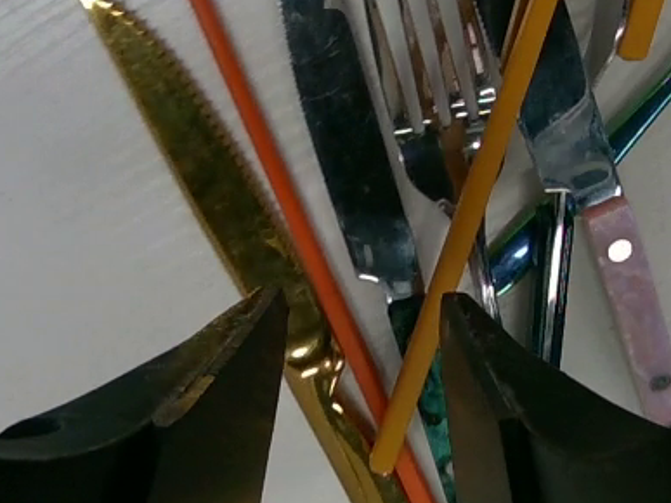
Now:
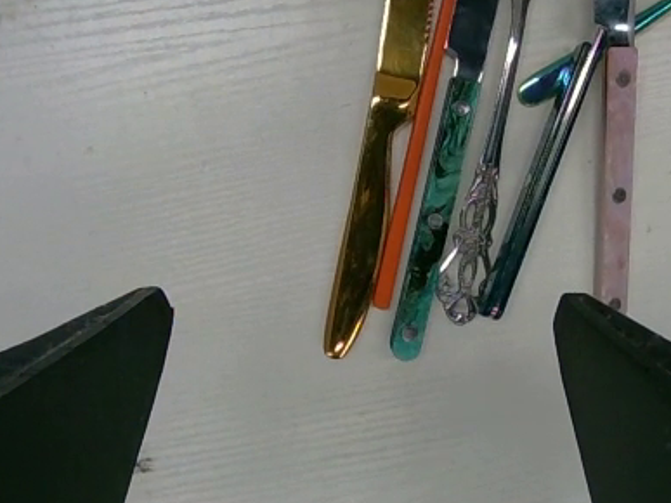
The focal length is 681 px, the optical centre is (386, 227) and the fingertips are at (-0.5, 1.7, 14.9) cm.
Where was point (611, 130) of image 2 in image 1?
[623, 316]
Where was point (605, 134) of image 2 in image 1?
[617, 321]
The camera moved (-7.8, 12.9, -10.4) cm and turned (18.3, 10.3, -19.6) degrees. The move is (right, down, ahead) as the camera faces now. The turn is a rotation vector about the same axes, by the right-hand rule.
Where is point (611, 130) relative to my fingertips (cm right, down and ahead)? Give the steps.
In image 1: (623, 316)
Lens distortion: small
With the camera's turn undone = (623, 316) rotated by (-18.3, -10.3, 19.6) degrees = (428, 605)
Parallax in y = 605 − 130 = 475 px
Pixels from centre = 605 − 227 = 378 px
Depth = (focal length × move down − pixels from centre × move ahead) ÷ parallax = (681 × 12.9 − 378 × (-10.4)) ÷ 475 = (8784.9 − (-3931.2)) ÷ 475 = 12716.1 ÷ 475 = 26.8 cm
Right of the camera = (x − centre x) × depth ÷ focal length = (611 − 386) × 26.8 ÷ 681 = 8.9 cm
Down from the camera = (y − centre y) × depth ÷ focal length = (130 − 227) × 26.8 ÷ 681 = -3.8 cm
Offset = (right, down, depth) − fingertips = (8.9, -3.8, 26.8) − (-0.5, 1.7, 14.9) = (9.4, -5.5, 11.9) cm
Between the fingers? no
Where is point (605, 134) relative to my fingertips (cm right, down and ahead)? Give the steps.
In image 1: (617, 321)
Lens distortion: small
With the camera's turn undone = (617, 321) rotated by (-18.3, -10.3, 19.6) degrees = (421, 609)
Parallax in y = 609 − 134 = 475 px
Pixels from centre = 609 − 227 = 382 px
Depth = (focal length × move down − pixels from centre × move ahead) ÷ parallax = (681 × 12.9 − 382 × (-10.4)) ÷ 475 = (8784.9 − (-3972.8)) ÷ 475 = 12757.7 ÷ 475 = 26.9 cm
Right of the camera = (x − centre x) × depth ÷ focal length = (605 − 386) × 26.9 ÷ 681 = 8.7 cm
Down from the camera = (y − centre y) × depth ÷ focal length = (134 − 227) × 26.9 ÷ 681 = -3.7 cm
Offset = (right, down, depth) − fingertips = (8.7, -3.7, 26.9) − (-0.5, 1.7, 14.9) = (9.2, -5.4, 12.0) cm
Between the fingers? no
